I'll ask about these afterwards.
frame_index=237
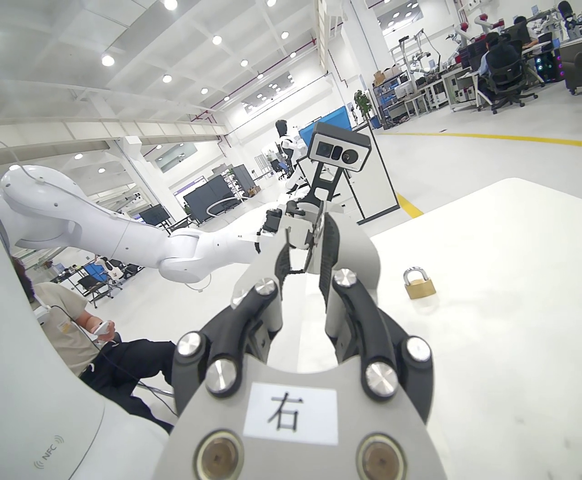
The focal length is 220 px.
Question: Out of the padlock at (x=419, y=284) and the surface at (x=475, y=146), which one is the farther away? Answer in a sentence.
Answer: As for the padlock at (x=419, y=284) and the surface at (x=475, y=146), the farther away is the surface at (x=475, y=146).

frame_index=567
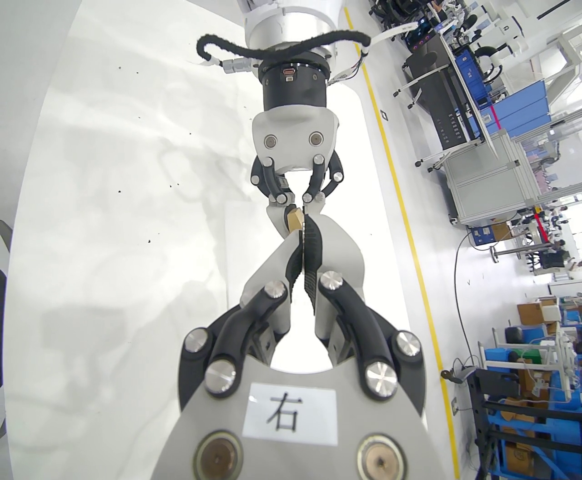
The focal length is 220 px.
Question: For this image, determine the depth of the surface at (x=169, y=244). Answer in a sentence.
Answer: The camera is separated from the surface at (x=169, y=244) by 0.8 feet.

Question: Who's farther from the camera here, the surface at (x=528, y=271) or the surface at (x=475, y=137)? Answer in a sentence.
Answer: Of the surface at (x=528, y=271) and the surface at (x=475, y=137), the one farther from the camera is the surface at (x=528, y=271).

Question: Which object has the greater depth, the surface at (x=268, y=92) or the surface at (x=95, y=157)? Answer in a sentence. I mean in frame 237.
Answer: Of the surface at (x=268, y=92) and the surface at (x=95, y=157), the one with the larger depth is the surface at (x=268, y=92).

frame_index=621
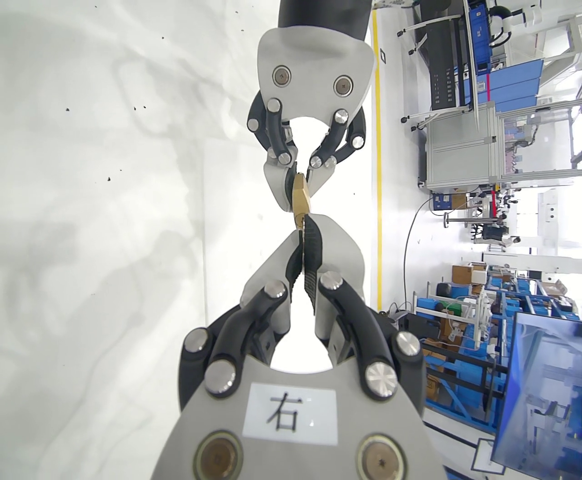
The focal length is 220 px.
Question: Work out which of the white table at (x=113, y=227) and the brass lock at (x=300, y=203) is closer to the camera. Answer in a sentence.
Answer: Out of the white table at (x=113, y=227) and the brass lock at (x=300, y=203), closest to the camera is the brass lock.

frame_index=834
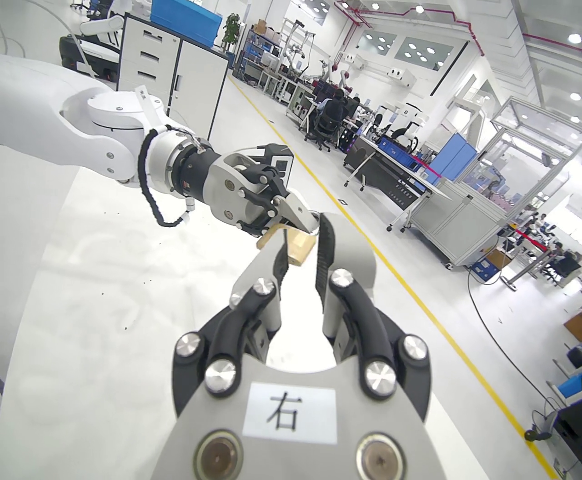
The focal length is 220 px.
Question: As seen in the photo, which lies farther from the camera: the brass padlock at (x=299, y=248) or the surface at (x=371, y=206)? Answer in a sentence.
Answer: As for the brass padlock at (x=299, y=248) and the surface at (x=371, y=206), the farther away is the surface at (x=371, y=206).

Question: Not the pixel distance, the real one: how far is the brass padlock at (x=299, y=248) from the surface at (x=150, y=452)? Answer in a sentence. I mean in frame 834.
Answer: From the brass padlock at (x=299, y=248) to the surface at (x=150, y=452) it is 0.9 feet.

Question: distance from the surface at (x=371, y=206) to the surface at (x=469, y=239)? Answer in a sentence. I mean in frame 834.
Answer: The surface at (x=469, y=239) lies at a distance from the surface at (x=371, y=206) of about 4.0 feet.

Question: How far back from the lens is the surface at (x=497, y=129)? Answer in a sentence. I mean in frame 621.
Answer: As far as I can tell, the surface at (x=497, y=129) is 7.1 feet from the camera.

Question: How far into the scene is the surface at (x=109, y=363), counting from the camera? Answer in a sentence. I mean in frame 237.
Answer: The camera sees the surface at (x=109, y=363) at a depth of 3.2 feet.

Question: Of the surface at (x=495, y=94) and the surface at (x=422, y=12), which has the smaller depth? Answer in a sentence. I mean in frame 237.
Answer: Comparing the surface at (x=495, y=94) with the surface at (x=422, y=12), the nearer to the camera is the surface at (x=495, y=94).

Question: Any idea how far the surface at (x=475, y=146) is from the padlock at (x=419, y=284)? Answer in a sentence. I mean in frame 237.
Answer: The Euclidean distance from the surface at (x=475, y=146) to the padlock at (x=419, y=284) measures 10.4 feet.

